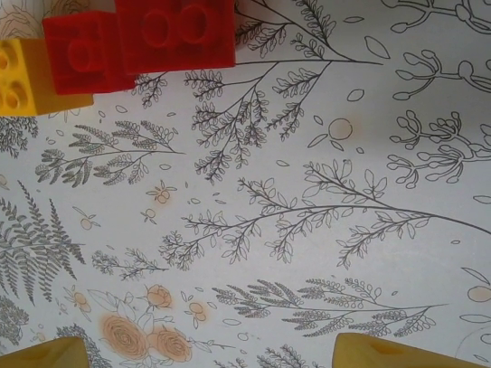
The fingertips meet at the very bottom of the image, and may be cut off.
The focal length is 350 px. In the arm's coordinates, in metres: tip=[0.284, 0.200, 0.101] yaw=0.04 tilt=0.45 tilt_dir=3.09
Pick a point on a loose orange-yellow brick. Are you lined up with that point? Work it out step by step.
Loose orange-yellow brick: at (9, 77)
Where the gripper would land: (290, 224)
Error right in the image ≈ -0.117 m
Error up in the image ≈ 0.068 m
Image right, in the arm's axes = (cos(yaw), sin(yaw)) = (cos(0.04), sin(0.04)) = (0.999, 0.040)
Image up, in the arm's axes = (-sin(yaw), cos(yaw)) = (-0.040, 0.999)
Move = error right · image right + error up · image up = -0.117 · (0.999, 0.040) + 0.068 · (-0.040, 0.999) = (-0.120, 0.063) m
Target = tip + move = (0.284, 0.200) + (-0.120, 0.063) = (0.164, 0.263) m
Distance to move = √((-0.120)² + 0.063²) = 0.136 m
Lined up (within 0.02 m)? 0.136 ≥ 0.02, so no
